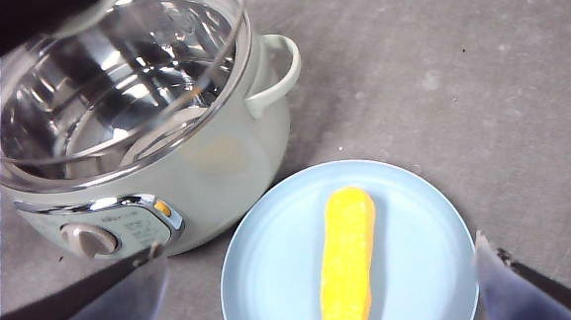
[INFO] lateral correction for the plate at (426,231): right
[INFO] finger alignment to the corn at (348,271) (inches; count right and down as positive): 0.7, 4.7
[INFO] range to the steamer at (238,161) from gripper tips (inches): 9.1
